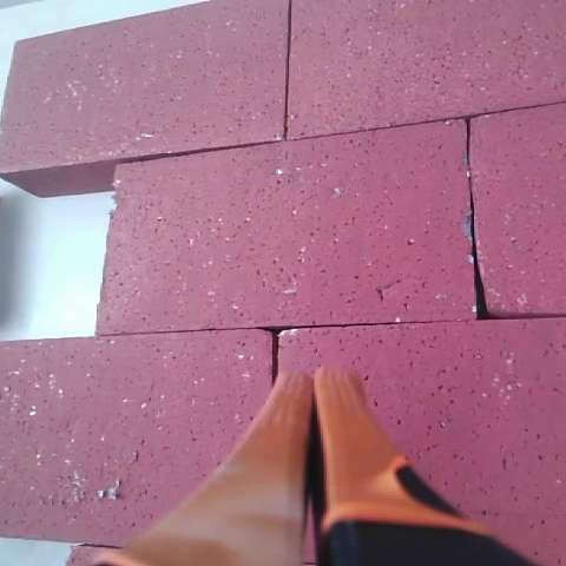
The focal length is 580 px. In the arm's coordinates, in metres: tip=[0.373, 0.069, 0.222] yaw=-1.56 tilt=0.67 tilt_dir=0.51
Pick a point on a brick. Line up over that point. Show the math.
Brick: at (552, 427)
Spot straight below the gripper: (442, 401)
Error right in the image ≈ 0.052 m
Error up in the image ≈ -0.011 m
Image right, in the arm's axes = (cos(yaw), sin(yaw)) = (cos(-1.56), sin(-1.56)) = (0.011, -1.000)
Image up, in the arm's axes = (-sin(yaw), cos(yaw)) = (1.000, 0.011)
Move = error right · image right + error up · image up = 0.052 · (0.011, -1.000) + (-0.011) · (1.000, 0.011) = (-0.010, -0.052) m
New position = tip + move = (0.373, 0.069) + (-0.010, -0.052) = (0.363, 0.017) m
Distance to move = √((-0.010)² + (-0.052)²) = 0.053 m
Lined up before the move (within 0.02 m)? 0.053 ≥ 0.02, so no
